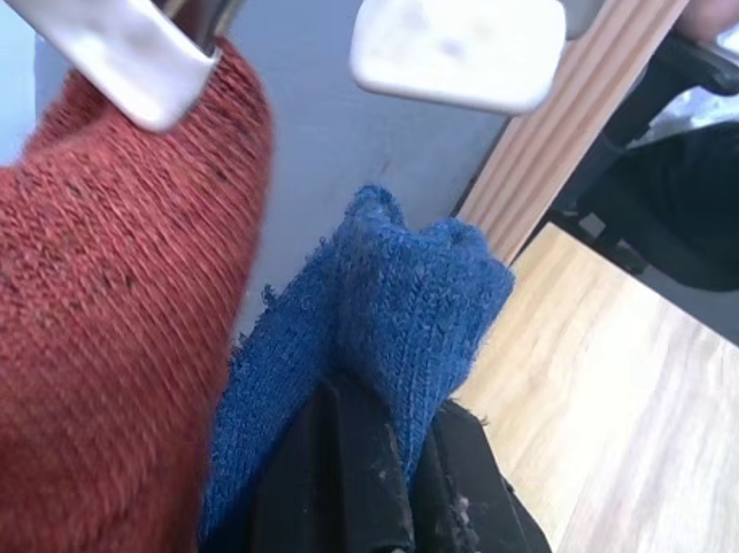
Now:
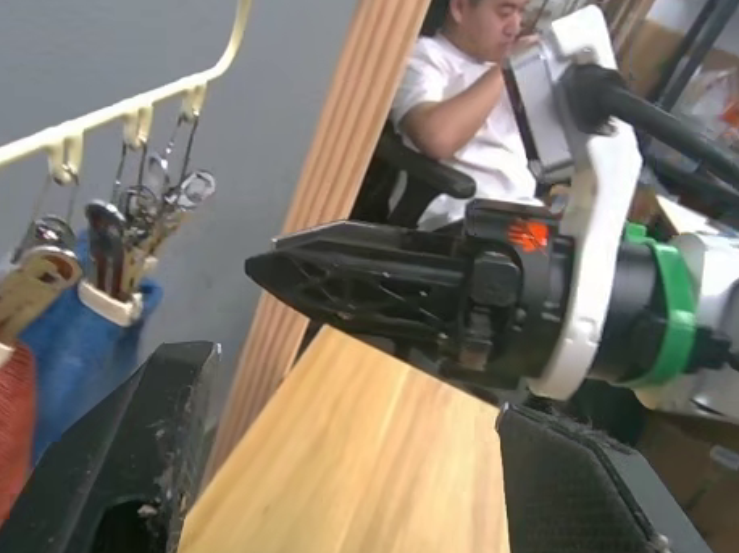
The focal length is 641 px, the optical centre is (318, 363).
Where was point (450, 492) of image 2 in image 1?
[717, 483]
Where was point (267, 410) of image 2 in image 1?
hidden
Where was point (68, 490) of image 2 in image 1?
on the gripper
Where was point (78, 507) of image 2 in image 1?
on the gripper
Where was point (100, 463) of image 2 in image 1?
on the gripper
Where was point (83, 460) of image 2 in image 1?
on the gripper
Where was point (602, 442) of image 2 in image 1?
on the gripper
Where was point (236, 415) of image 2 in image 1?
hidden
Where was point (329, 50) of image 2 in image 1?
out of view
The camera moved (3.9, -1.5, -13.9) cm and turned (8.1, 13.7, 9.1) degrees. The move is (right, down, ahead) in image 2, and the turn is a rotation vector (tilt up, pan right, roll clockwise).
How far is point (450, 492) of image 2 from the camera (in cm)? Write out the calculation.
Same point in image 1: (717, 483)
Lens distortion: small
With the camera's turn undone = (717, 483) rotated by (-8.1, -13.7, -9.1) degrees = (556, 512)
Disparity in x = 556 - 450 = 106 px
Pixels from centre = 556 - 318 = 238 px
Depth = (focal length * move right - pixels from centre * move ahead) / disparity = (641 * 3.9 - 238 * (-13.9)) / 106 = (2499.9 - (-3308.2)) / 106 = 5808.1 / 106 = 54.8 cm
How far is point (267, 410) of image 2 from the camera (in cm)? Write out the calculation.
Same point in image 1: hidden, so can't triangulate
Depth by eye: about 61.3 cm
